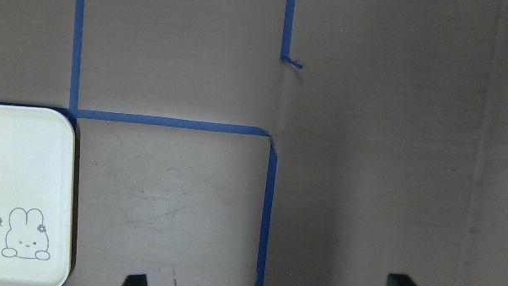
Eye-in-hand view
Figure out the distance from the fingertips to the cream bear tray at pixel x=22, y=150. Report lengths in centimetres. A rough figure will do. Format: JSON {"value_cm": 41}
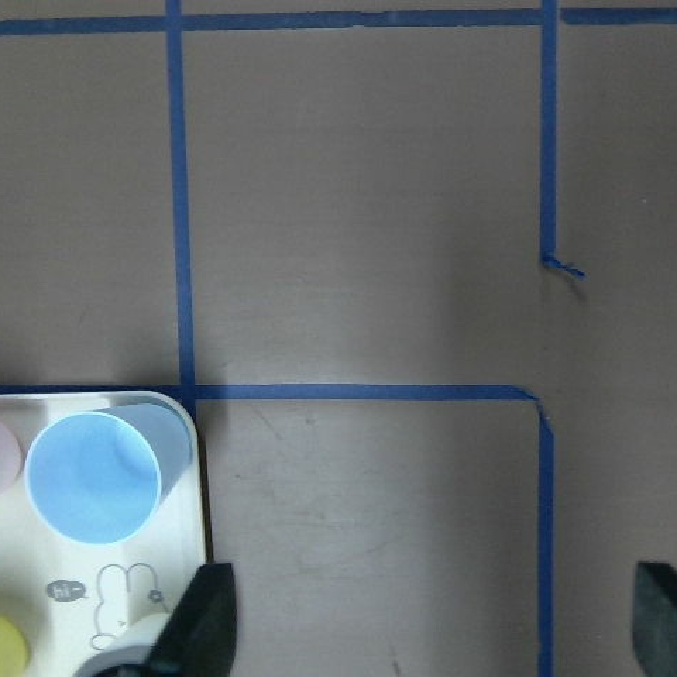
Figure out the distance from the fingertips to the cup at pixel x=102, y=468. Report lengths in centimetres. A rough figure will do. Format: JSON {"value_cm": 31}
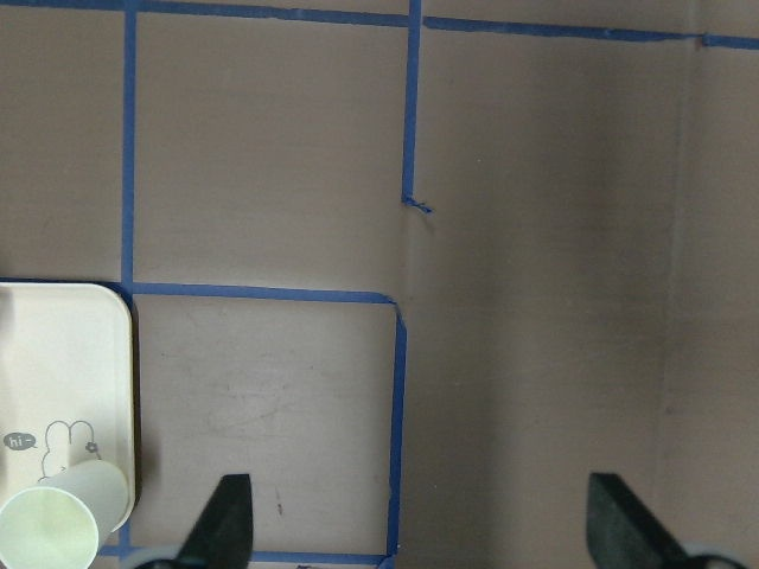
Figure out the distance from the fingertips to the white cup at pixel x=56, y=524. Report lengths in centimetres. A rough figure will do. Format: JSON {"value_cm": 41}
